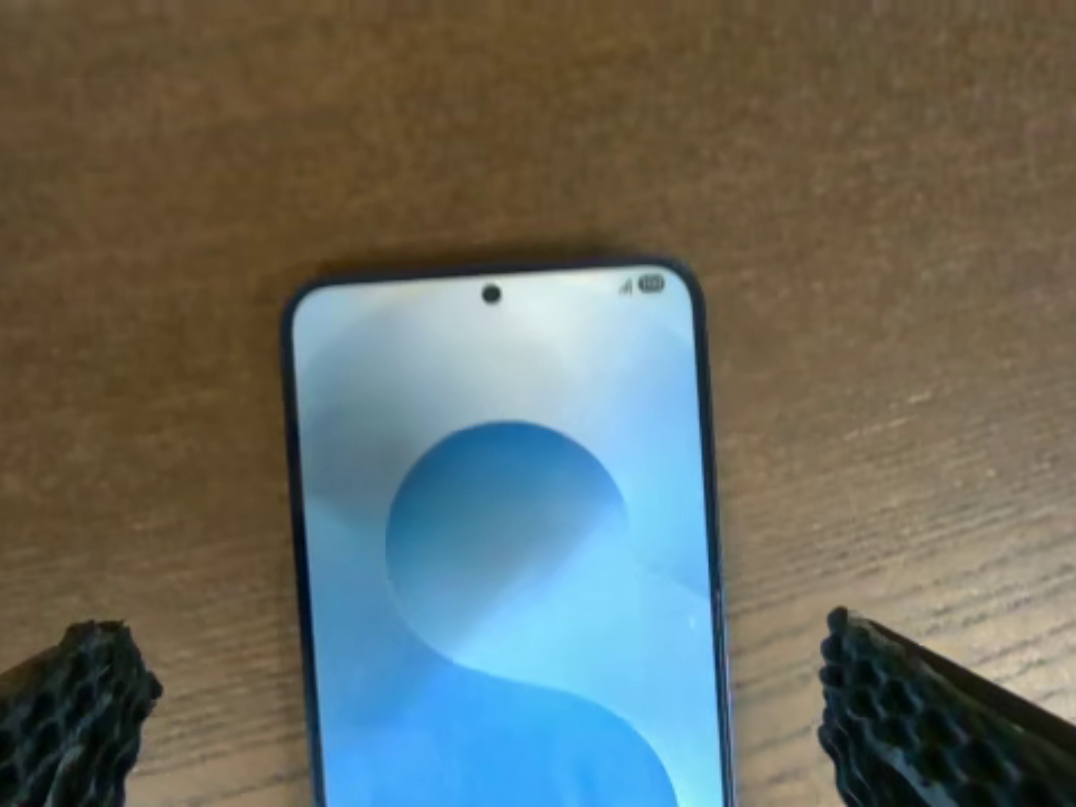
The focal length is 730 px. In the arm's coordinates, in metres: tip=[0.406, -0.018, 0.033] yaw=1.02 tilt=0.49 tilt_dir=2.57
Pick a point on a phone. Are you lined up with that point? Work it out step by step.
Phone: pixel (501, 516)
Going straight down, the gripper lands at: (481, 603)
Offset right in the picture ≈ 0.002 m
Offset up in the picture ≈ 0.015 m
Picture right, in the arm's axes = (cos(yaw), sin(yaw)) = (cos(1.02), sin(1.02)) = (0.523, 0.852)
Picture up, in the arm's axes = (-sin(yaw), cos(yaw)) = (-0.852, 0.523)
Move = offset right · picture right + offset up · picture up = 0.002 · (0.523, 0.852) + 0.015 · (-0.852, 0.523) = (-0.012, 0.010) m
Goal = tip + move = (0.406, -0.018) + (-0.012, 0.010) = (0.394, -0.008) m
Length of the move = √((-0.012)² + 0.010²) = 0.016 m
Lined up (within 0.02 m)? 0.016 < 0.02, so yes
